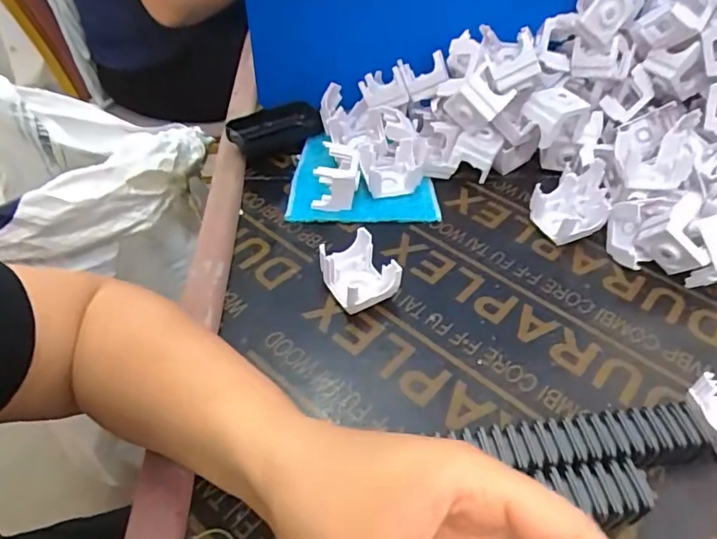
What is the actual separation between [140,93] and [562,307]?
3.269ft

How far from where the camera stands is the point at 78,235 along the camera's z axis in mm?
524

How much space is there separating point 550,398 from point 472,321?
8.1 centimetres

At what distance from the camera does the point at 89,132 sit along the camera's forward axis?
78.5 centimetres

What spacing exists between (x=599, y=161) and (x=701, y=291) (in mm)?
155

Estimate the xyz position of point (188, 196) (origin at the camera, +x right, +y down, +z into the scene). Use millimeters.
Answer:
(-222, -95, 655)

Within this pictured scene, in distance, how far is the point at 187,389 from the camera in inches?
9.28

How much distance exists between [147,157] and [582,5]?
1.640 feet

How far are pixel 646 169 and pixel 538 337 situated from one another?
0.21m

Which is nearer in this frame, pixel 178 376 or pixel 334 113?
pixel 178 376

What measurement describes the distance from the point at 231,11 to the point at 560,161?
2.074 feet

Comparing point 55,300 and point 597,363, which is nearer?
point 55,300

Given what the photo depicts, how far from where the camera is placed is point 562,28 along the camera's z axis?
0.53 m

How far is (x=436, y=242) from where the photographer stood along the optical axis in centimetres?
46.2

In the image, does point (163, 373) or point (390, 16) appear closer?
point (163, 373)

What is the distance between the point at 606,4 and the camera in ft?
1.61

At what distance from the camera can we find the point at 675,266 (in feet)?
1.41

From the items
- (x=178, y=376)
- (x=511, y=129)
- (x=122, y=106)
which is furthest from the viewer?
(x=122, y=106)

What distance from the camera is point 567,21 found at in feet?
1.67

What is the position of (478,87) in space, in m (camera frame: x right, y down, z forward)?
(0.115, -0.174, 0.478)

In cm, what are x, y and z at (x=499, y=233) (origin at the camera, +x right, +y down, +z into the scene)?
(13.4, -3.4, 47.7)

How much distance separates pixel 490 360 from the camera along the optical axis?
376 millimetres

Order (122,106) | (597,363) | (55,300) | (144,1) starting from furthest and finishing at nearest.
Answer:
(122,106) > (144,1) > (597,363) > (55,300)
